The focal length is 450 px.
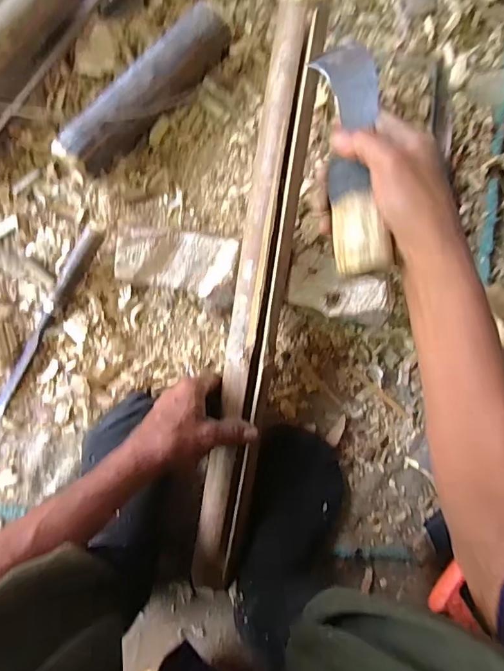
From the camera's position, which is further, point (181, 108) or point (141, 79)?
point (181, 108)

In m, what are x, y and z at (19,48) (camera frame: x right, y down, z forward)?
(-0.262, -0.324, 0.499)

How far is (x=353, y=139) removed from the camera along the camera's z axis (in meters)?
0.338

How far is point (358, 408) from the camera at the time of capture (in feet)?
1.944

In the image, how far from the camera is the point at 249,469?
520mm

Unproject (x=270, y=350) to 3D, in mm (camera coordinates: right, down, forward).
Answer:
(21, 16, 507)

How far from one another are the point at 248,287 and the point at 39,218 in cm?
27.0

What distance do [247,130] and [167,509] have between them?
1.558ft

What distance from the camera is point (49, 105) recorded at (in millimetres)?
544

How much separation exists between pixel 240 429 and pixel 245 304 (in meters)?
0.135

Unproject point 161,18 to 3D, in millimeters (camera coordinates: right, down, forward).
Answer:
(-114, -401, 557)

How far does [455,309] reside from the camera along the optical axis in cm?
32.2

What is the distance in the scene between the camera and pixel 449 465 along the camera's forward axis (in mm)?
349

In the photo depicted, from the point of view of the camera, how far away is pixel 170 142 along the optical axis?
1.841 ft

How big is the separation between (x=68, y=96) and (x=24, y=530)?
19.06 inches

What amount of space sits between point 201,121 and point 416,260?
14.40 inches

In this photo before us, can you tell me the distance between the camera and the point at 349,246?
344mm

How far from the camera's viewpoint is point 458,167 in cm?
60.2

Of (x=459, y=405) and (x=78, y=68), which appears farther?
(x=78, y=68)

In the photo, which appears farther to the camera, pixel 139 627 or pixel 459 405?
pixel 139 627

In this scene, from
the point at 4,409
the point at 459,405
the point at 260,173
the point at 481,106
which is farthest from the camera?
the point at 481,106

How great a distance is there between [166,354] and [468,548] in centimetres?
37.4

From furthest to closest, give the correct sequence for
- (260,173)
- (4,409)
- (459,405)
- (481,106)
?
(481,106) → (4,409) → (260,173) → (459,405)
